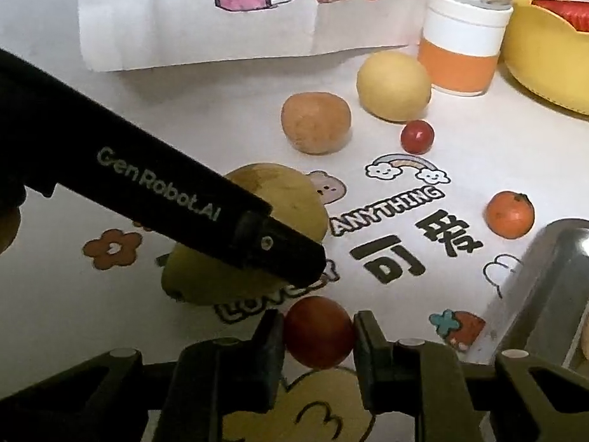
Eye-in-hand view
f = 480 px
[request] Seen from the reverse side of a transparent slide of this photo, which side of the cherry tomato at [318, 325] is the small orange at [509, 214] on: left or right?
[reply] Left.
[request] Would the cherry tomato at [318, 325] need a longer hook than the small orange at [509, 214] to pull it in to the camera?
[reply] No.
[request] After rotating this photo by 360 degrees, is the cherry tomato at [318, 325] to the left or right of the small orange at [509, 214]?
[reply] Left.
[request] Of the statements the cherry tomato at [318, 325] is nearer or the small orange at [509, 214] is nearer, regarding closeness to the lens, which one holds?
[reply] The cherry tomato is nearer.
